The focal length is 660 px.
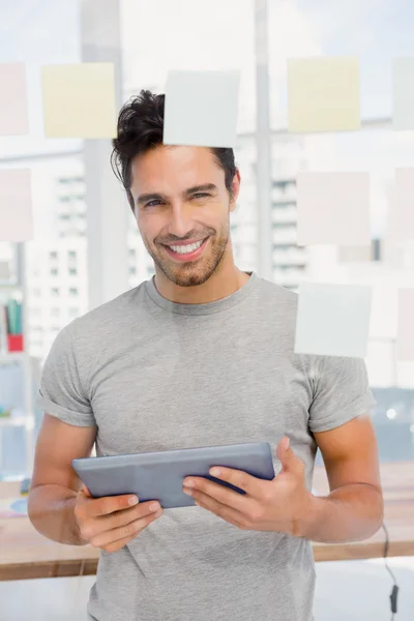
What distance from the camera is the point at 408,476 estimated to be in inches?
38.3

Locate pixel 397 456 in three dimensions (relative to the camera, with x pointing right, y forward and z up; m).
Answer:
(0.28, 0.96, -0.21)

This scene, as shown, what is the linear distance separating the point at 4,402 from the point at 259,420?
0.37 metres

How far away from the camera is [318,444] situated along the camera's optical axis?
88 centimetres

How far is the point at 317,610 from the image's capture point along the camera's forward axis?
0.97 metres

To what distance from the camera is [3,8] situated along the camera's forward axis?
0.87m

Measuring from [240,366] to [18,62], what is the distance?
487mm

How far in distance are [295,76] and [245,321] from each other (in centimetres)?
32

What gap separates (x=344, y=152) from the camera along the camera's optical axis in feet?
2.88

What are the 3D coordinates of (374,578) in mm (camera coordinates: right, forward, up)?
(255, 1001, -407)

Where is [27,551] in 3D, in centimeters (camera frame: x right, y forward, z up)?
(-26, 97, -35)

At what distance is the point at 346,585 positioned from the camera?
0.99 m

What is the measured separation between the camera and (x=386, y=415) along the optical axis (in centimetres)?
92

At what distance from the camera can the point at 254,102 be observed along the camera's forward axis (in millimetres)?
856

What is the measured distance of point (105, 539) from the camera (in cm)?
78

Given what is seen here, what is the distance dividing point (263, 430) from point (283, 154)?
1.19 ft

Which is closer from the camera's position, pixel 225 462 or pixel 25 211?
pixel 225 462

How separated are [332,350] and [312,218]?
0.57 ft

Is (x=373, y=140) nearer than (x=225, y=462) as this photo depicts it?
No

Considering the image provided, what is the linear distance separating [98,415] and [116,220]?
10.1 inches
